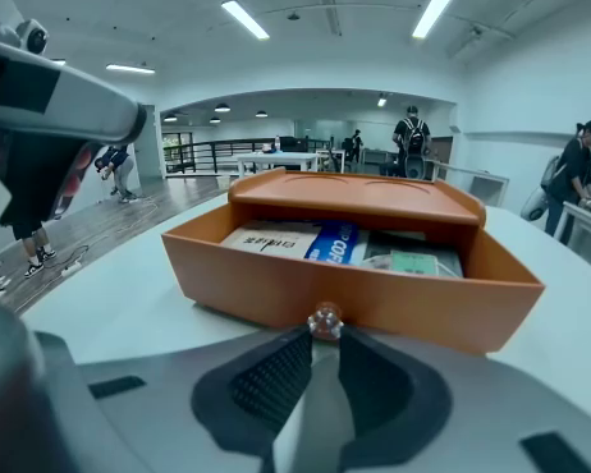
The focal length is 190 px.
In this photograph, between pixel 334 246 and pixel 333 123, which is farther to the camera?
pixel 333 123

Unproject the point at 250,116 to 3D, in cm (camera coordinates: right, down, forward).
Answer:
(-144.0, -350.3, 519.2)

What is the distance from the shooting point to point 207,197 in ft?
10.800

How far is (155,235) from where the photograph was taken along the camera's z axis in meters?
0.287

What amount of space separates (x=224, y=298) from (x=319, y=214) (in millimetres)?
110

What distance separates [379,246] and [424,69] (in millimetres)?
4941

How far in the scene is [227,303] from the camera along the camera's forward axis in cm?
14.1

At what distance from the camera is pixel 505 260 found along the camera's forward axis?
8.9 cm

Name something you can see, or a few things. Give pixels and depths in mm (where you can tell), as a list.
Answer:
- shallow orange drawer [366,299]: 101 mm
- small clear knob [324,321]

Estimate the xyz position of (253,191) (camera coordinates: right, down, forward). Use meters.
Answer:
(-0.041, -0.044, 0.186)

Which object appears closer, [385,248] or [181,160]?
[385,248]

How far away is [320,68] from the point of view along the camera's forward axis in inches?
130.31

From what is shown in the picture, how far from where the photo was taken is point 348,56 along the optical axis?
3.023m

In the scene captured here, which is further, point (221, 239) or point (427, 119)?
point (427, 119)

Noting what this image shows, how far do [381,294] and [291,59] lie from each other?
5.100 meters

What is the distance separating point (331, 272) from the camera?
0.103m

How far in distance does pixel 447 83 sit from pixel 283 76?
11.770 feet

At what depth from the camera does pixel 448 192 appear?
0.590ft
